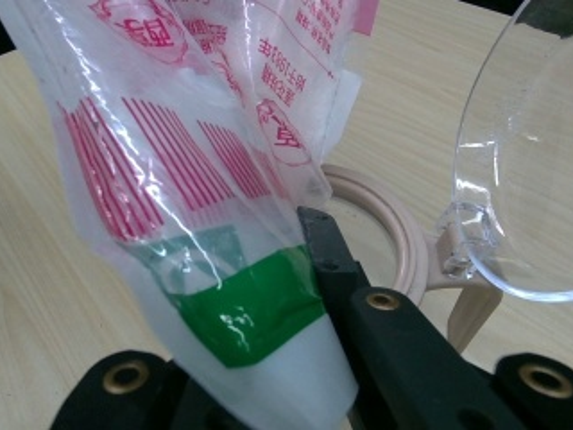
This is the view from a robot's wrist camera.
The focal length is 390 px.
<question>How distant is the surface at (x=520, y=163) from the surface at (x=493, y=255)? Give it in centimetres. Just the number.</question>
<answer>3.0</answer>
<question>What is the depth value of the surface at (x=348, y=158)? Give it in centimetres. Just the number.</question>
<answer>29.7</answer>
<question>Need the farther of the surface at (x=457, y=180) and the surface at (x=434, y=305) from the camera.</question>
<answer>surface at (x=434, y=305)</answer>
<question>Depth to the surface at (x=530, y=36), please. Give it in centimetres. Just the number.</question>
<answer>11.1</answer>
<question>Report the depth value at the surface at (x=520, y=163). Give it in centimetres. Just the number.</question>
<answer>12.1</answer>
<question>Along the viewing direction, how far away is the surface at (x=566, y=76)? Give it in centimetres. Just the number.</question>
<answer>11.2</answer>
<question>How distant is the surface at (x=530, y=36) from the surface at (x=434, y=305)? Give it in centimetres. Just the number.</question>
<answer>14.9</answer>
